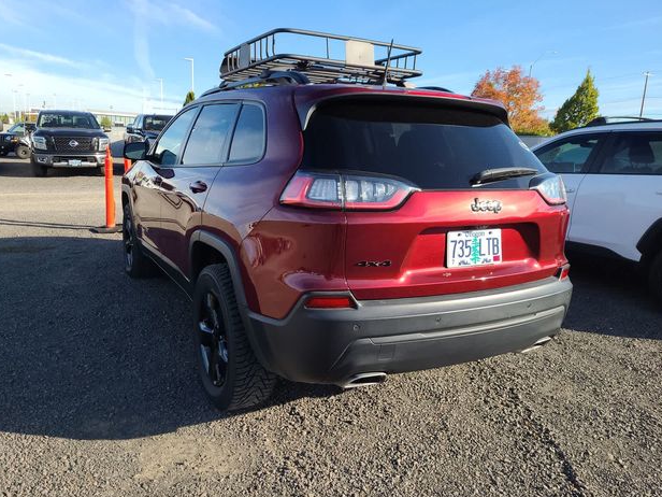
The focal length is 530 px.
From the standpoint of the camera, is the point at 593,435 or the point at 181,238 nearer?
the point at 593,435

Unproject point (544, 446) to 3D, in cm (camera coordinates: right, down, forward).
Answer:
(109, 101, 269)

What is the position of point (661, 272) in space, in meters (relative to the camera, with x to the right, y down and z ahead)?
(2.93, 0.21, 4.68)

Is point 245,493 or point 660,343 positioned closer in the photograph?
point 245,493

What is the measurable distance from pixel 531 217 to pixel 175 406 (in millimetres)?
2211

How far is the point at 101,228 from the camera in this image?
802 cm

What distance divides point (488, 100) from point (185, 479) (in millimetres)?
2490

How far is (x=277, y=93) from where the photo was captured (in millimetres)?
2720

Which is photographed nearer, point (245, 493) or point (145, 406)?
point (245, 493)

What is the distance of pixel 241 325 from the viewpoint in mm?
2657

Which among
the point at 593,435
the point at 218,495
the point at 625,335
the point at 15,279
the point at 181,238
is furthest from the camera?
the point at 15,279

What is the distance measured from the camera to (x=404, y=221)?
2.29 m

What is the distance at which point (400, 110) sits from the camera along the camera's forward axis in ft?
8.51

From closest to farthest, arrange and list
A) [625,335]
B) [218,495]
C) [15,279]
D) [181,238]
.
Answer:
[218,495], [181,238], [625,335], [15,279]

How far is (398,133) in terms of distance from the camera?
8.24 feet

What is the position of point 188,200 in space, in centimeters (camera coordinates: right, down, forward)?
(-91, -31, 337)

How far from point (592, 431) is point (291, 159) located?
2.15 meters

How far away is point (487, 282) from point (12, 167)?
21.0 metres

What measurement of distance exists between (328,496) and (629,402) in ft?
6.60

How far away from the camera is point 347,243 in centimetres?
222

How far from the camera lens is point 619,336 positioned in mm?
4225

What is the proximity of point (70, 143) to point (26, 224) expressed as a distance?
8.26 meters

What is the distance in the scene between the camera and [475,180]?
2.54 metres
